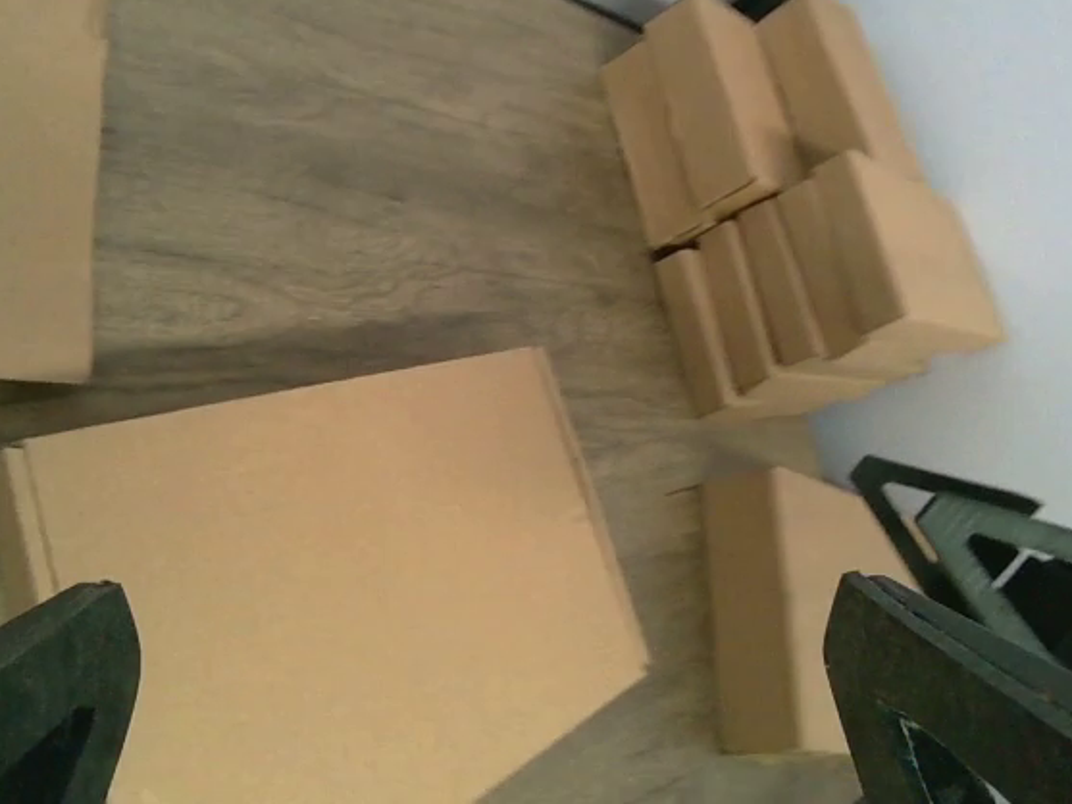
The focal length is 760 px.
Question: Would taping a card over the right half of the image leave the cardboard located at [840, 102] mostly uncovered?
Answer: no

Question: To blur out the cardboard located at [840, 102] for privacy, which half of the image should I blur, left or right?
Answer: right

